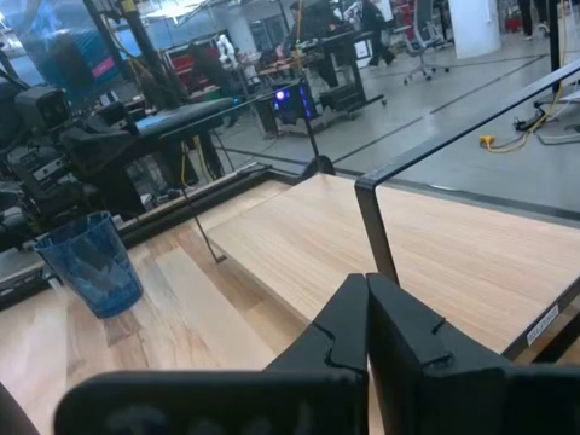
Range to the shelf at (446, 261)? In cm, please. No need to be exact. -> 31 cm.
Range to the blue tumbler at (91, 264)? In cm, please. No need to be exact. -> 48 cm.
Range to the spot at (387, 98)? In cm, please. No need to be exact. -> 457 cm.
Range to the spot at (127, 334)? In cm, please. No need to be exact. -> 46 cm.
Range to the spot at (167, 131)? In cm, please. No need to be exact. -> 109 cm.
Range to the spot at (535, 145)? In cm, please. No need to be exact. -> 263 cm.
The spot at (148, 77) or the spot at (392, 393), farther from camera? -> The spot at (148, 77).
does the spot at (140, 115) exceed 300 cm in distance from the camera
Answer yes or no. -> No.
